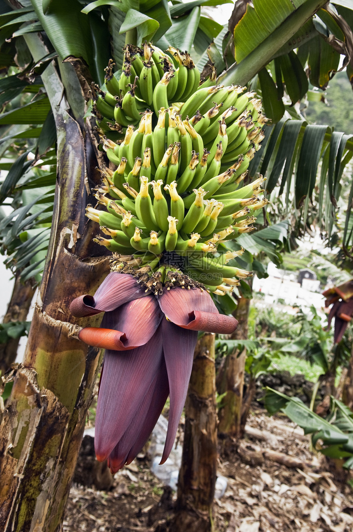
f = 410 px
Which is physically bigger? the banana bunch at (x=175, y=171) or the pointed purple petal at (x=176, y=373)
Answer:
the banana bunch
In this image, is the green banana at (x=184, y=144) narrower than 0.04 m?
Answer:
yes
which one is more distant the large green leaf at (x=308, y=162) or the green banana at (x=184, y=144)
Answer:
the large green leaf
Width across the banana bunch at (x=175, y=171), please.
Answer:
0.29 m
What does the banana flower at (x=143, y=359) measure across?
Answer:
0.19 m
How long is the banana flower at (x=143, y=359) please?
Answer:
0.31 m
